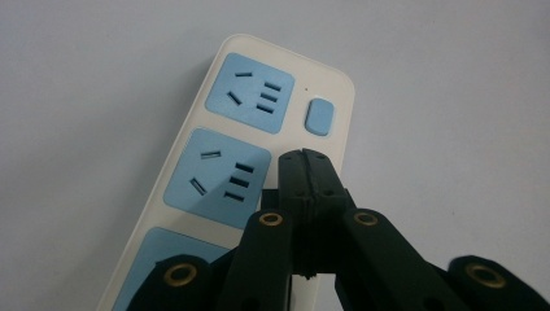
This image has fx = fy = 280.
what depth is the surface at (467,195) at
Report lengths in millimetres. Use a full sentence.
Seen from the camera, the surface at (467,195) lies at a depth of 172 mm.
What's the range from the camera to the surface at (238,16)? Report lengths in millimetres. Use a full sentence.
The camera is separated from the surface at (238,16) by 179 mm.
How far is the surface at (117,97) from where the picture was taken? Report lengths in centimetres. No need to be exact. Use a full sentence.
The depth of the surface at (117,97) is 14 cm.
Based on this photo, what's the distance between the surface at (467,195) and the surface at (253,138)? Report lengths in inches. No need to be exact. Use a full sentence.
The surface at (467,195) and the surface at (253,138) sit about 6 in from each other.
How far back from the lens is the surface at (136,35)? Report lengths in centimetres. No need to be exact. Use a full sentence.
The surface at (136,35) appears at a camera distance of 16 cm.
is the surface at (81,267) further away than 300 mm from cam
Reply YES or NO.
NO.
